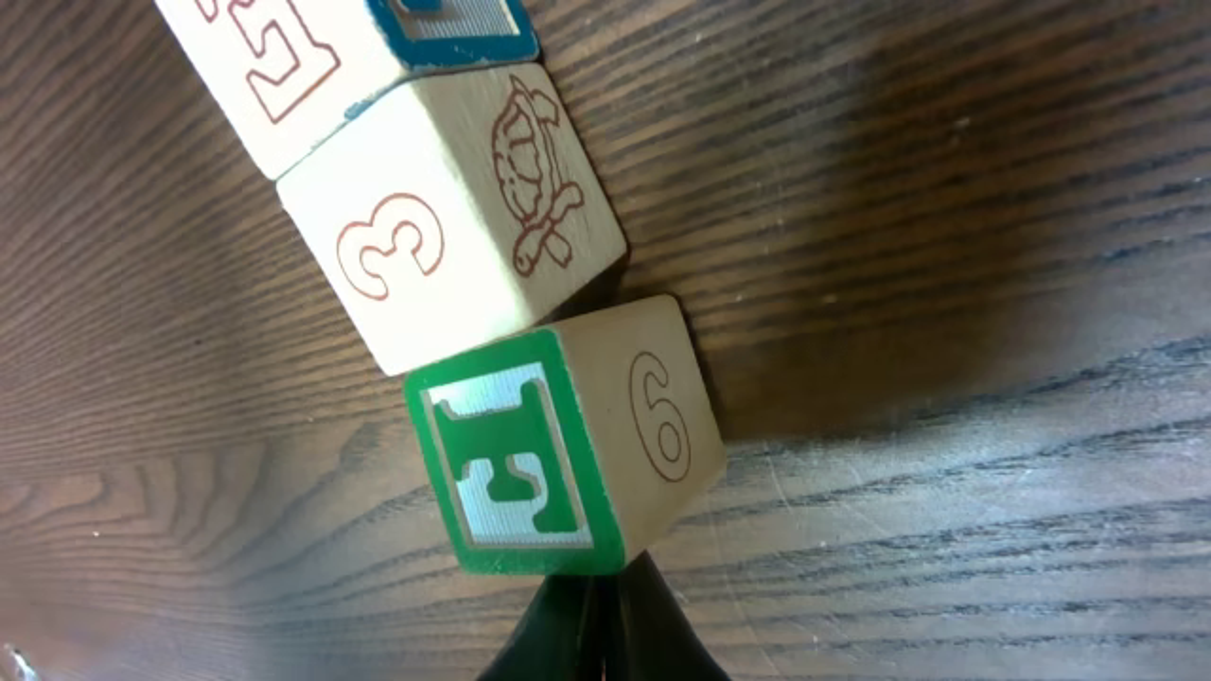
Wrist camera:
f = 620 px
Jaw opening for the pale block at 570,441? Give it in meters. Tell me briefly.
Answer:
About 0.044 metres across.
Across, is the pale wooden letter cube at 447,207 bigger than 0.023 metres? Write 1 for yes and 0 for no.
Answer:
1
